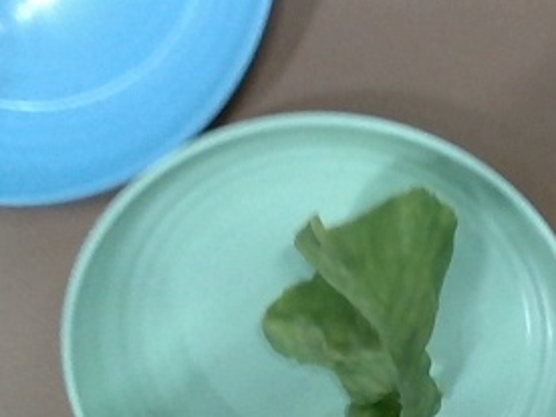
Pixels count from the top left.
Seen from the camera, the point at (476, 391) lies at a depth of 0.292 m.
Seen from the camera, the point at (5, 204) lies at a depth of 0.284 m.
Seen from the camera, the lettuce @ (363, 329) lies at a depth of 0.265 m.
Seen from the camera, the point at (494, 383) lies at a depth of 0.290 m.
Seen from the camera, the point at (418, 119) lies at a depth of 0.273 m.
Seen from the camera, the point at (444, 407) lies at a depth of 0.296 m.
